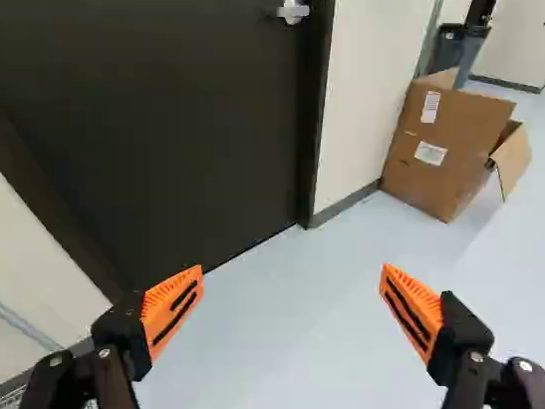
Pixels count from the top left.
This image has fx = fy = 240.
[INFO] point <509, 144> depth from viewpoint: 1.134 metres.
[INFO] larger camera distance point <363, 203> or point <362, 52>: Point <363, 203>.
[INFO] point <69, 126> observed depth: 0.590 metres.
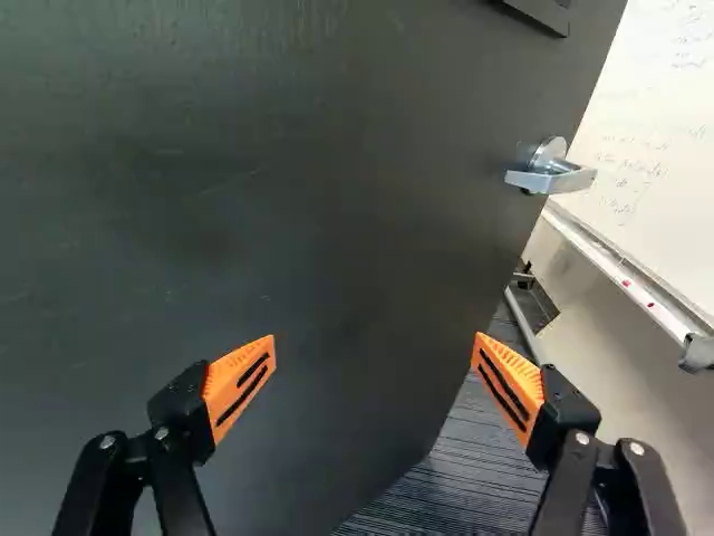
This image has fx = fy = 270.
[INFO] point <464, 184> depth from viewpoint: 0.302 metres.
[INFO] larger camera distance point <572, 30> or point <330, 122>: Point <572, 30>.
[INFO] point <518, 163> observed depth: 0.333 metres.
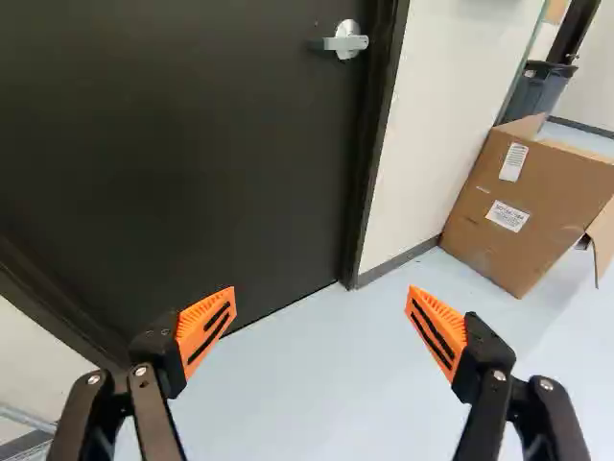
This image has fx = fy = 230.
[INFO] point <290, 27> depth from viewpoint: 0.479 metres.
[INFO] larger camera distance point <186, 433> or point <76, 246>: Point <186, 433>.
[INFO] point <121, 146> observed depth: 0.455 metres.
